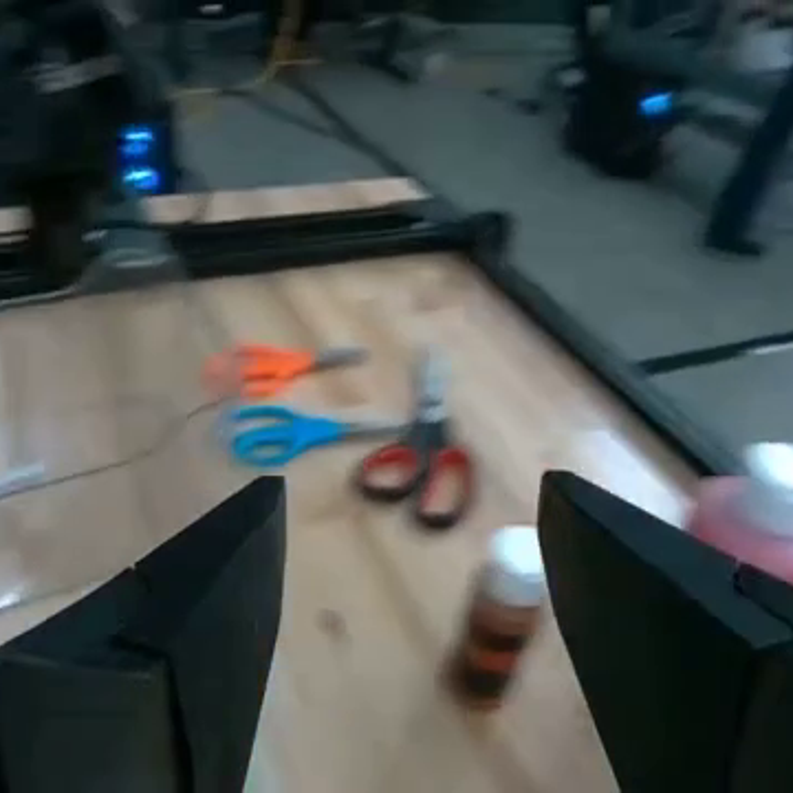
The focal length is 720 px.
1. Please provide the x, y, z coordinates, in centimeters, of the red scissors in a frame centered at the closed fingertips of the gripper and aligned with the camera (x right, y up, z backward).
(2.6, -2.8, -35.0)
